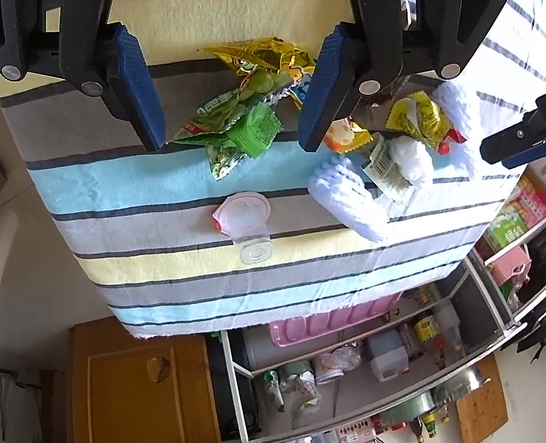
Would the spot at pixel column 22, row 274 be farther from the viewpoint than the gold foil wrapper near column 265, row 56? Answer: yes
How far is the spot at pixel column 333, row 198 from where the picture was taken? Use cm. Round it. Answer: 20cm
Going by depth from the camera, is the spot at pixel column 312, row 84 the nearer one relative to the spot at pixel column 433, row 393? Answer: yes
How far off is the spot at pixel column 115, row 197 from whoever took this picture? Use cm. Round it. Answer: 18cm
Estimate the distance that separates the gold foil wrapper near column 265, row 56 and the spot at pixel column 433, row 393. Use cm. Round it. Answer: 123cm
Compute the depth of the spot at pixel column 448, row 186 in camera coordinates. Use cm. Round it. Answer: 29cm
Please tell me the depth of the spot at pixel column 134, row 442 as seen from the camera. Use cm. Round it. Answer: 84cm
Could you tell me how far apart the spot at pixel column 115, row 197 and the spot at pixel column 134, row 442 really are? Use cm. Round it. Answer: 122cm
